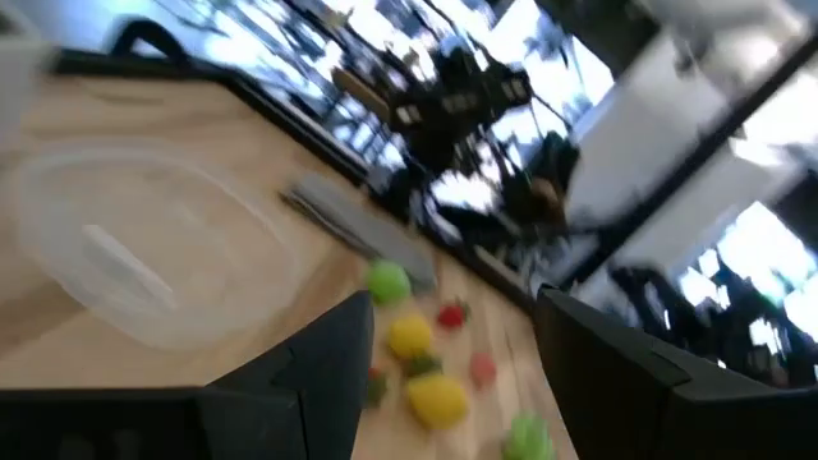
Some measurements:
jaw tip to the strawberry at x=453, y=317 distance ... 17.0 in.
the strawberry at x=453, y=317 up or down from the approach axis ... Down.
